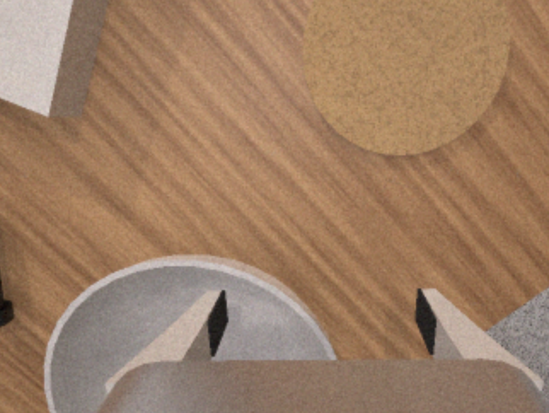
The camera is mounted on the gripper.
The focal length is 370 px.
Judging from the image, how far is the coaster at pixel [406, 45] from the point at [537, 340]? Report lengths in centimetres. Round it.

Best guess: 142 cm.

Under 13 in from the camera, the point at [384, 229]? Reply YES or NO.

YES.

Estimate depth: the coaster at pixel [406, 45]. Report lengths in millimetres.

The coaster at pixel [406, 45] sits about 178 mm away.

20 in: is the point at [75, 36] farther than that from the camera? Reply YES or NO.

NO.

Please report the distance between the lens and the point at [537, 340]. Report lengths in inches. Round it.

About 47 in from the camera.

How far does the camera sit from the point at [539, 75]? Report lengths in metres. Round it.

Roughly 0.18 m from the viewpoint.

